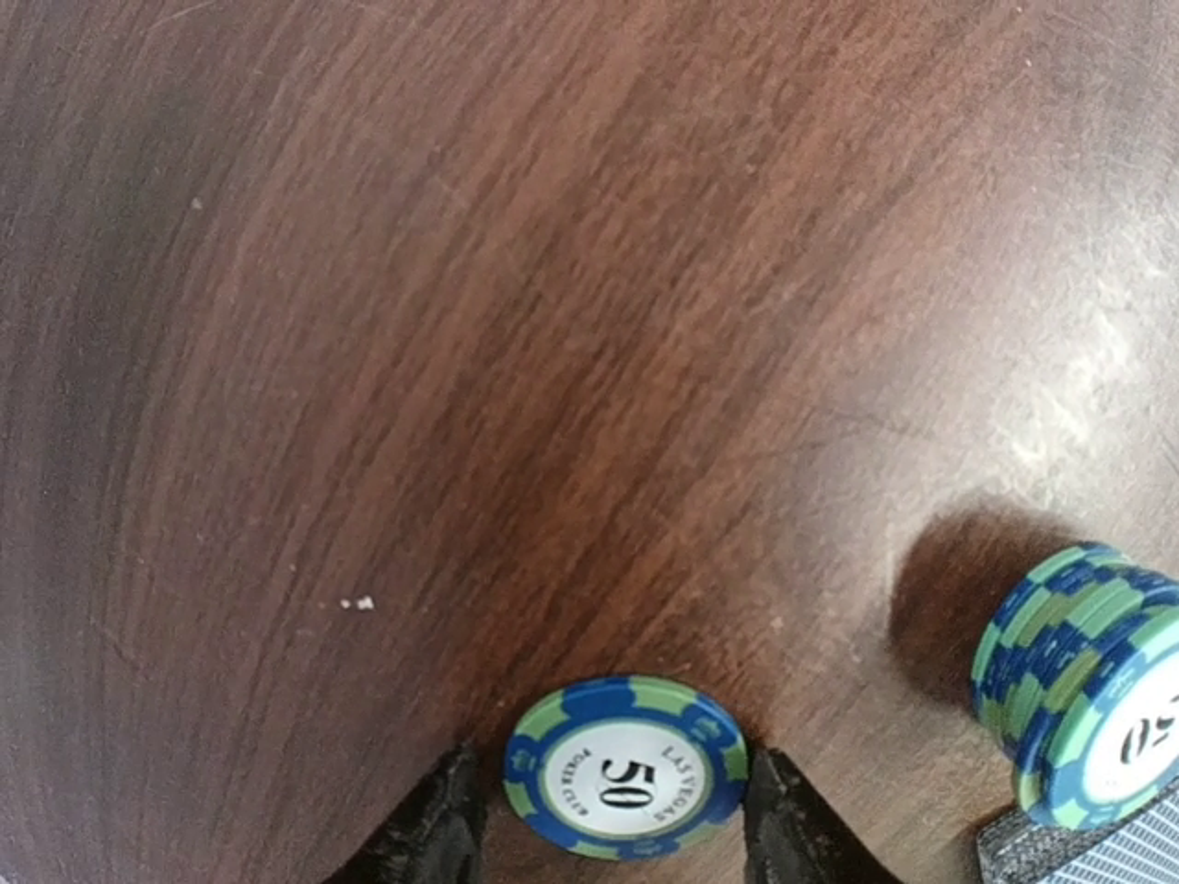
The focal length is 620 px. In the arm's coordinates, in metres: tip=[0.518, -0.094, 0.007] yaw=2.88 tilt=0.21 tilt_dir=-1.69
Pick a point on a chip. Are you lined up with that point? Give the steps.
Chip: at (623, 768)
Going straight down, the gripper lands at: (612, 782)
Offset right in the image: about 0.002 m
Offset up in the image: about 0.007 m
Image right, in the arm's axes = (cos(yaw), sin(yaw)) = (cos(2.88), sin(2.88)) = (-0.966, 0.259)
Image up, in the arm's axes = (-sin(yaw), cos(yaw)) = (-0.259, -0.966)
Move = offset right * image right + offset up * image up = 0.002 * (-0.966, 0.259) + 0.007 * (-0.259, -0.966) = (-0.004, -0.006) m
New position = tip + move = (0.518, -0.094) + (-0.004, -0.006) = (0.514, -0.100) m
Distance to move = sqrt((-0.004)^2 + (-0.006)^2) = 0.007 m
Lined up (within 0.02 m)? 0.007 < 0.02, so yes
